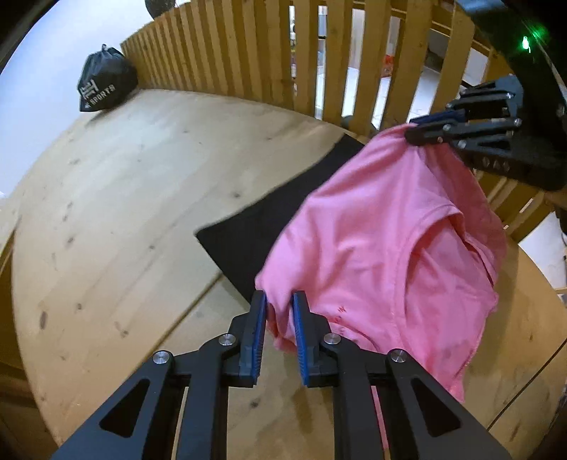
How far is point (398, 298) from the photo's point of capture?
0.414 ft

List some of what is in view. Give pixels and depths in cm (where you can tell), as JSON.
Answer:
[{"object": "pink shirt", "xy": [383, 255], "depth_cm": 14.5}, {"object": "black cloth", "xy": [262, 219]}, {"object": "black bag", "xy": [106, 81]}, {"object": "wooden tabletop", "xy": [135, 184]}]

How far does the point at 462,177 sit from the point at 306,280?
0.589 ft

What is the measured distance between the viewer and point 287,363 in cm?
14.1

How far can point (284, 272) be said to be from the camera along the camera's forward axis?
0.441ft

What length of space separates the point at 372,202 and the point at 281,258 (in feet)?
0.290

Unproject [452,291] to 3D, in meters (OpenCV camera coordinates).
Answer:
(0.137, 0.042, 0.131)

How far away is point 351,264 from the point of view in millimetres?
145

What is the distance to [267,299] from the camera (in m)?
0.123

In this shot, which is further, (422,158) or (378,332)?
(422,158)

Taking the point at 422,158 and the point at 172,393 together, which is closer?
the point at 172,393

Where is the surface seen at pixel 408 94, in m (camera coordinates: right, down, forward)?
(0.185, -0.212, 0.223)

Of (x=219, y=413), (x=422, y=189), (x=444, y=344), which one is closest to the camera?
(x=219, y=413)

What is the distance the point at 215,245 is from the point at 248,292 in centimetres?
5.5

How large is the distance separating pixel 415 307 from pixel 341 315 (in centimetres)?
6.0

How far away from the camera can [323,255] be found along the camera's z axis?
14.7 cm

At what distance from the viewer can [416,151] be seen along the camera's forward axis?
0.545 feet

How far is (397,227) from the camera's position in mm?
152
